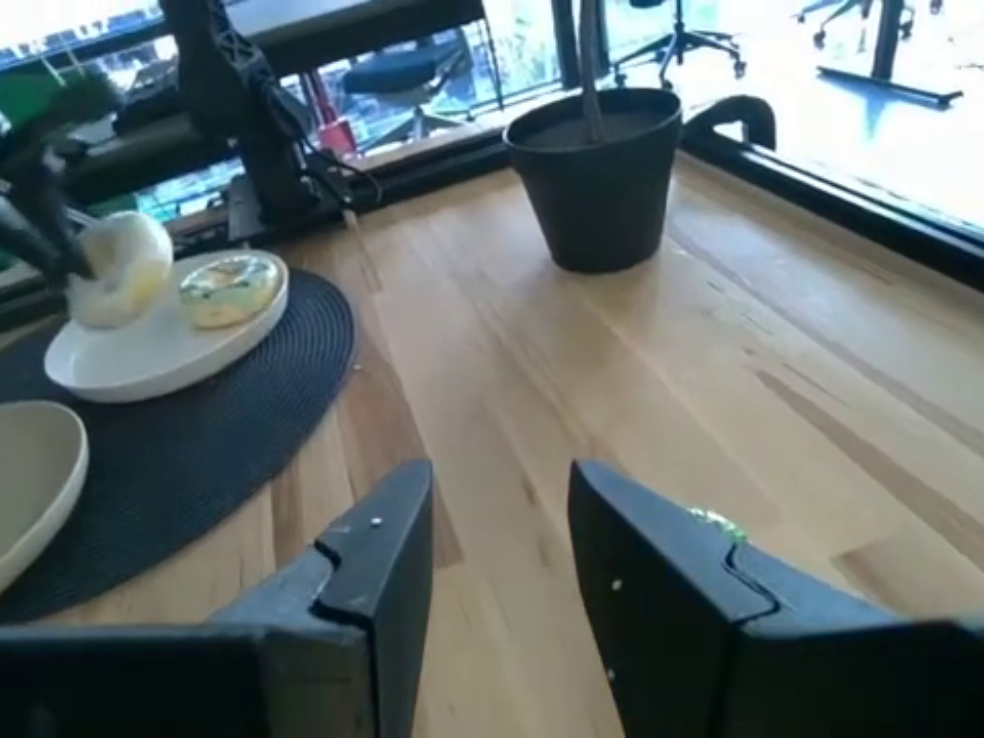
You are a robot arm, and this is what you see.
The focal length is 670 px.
The side of the gripper that the white plate at column 150, row 367 is on is the left.
Lining my fingers up with the green-iced donut at column 234, row 288 takes a sideways move of 17.4 cm left.
The along-axis distance from the fingertips to the green-iced donut at column 234, row 288 works out to 40.3 cm.
